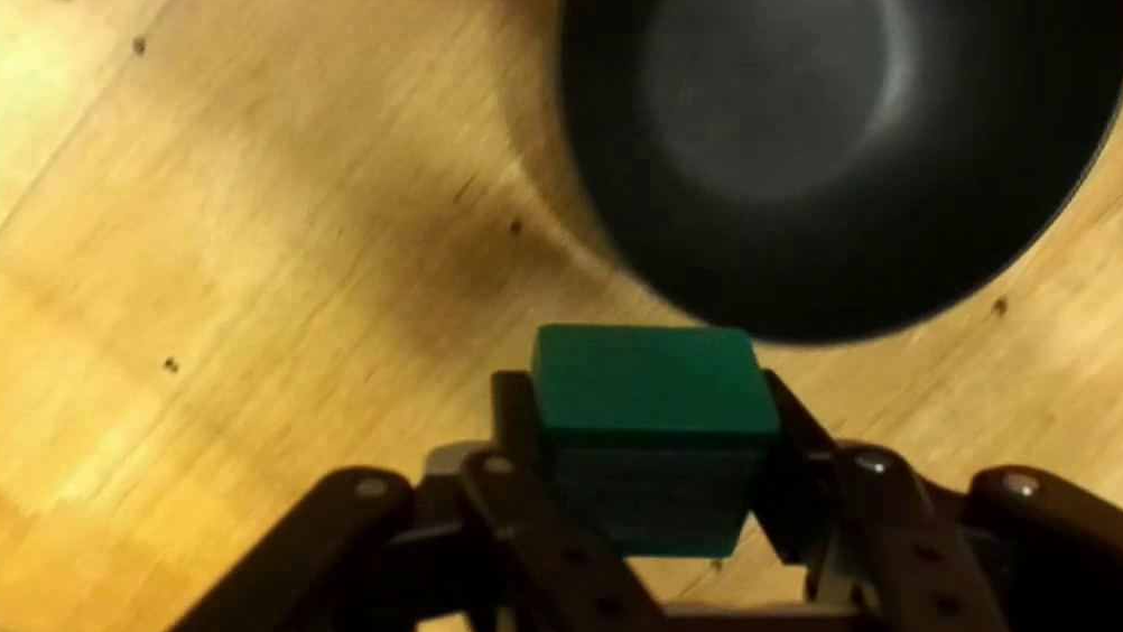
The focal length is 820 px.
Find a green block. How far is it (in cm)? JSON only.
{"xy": [656, 378], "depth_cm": 14.9}
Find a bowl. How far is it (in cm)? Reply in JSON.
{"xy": [846, 250], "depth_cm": 33.8}
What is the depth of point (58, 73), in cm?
32.8
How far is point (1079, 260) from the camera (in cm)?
36.8
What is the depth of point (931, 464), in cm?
39.2
